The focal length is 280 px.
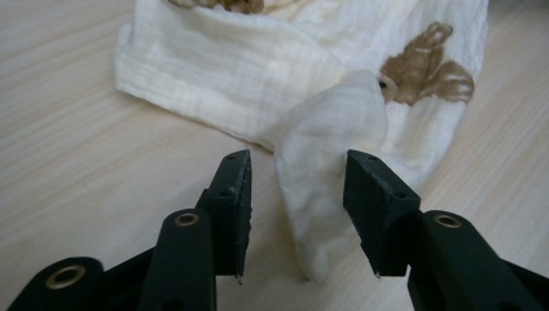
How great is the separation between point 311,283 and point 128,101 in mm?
133

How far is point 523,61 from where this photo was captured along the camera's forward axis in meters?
0.187

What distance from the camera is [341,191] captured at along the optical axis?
110 millimetres

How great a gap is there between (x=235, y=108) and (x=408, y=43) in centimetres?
11.9

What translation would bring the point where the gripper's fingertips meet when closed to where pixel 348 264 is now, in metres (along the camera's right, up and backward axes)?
(0.022, -0.038, -0.004)

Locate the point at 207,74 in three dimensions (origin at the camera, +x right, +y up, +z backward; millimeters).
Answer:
(-36, 43, -150)

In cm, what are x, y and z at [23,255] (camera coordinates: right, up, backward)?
(-10.5, -4.2, -11.7)

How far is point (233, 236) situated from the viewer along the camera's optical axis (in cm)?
7.3

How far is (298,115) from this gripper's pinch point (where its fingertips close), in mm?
27

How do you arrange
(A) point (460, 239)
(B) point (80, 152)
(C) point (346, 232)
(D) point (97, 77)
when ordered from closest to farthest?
(A) point (460, 239)
(C) point (346, 232)
(B) point (80, 152)
(D) point (97, 77)

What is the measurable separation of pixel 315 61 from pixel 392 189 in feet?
0.285

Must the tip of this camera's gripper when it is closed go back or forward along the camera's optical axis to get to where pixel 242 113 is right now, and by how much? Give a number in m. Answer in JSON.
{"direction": "forward", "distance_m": 0.035}

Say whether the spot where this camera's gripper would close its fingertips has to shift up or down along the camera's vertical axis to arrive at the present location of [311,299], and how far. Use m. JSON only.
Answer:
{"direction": "down", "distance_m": 0.052}

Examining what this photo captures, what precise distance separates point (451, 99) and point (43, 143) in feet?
0.697

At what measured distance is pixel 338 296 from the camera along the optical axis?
0.117 m

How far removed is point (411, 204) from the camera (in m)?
0.071

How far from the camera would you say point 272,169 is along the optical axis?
0.141 meters

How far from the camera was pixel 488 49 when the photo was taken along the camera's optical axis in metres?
0.190

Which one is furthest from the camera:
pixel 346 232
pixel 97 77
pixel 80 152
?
pixel 97 77

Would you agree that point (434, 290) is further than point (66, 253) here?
No

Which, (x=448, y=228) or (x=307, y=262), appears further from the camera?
(x=307, y=262)

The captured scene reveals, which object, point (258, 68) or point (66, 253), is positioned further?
point (258, 68)

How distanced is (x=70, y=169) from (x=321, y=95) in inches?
4.95

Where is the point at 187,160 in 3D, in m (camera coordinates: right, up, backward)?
(-0.044, -0.002, -0.141)

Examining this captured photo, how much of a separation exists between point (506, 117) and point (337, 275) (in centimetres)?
14.0

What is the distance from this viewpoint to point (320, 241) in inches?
4.04

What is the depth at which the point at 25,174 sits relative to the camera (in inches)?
5.25
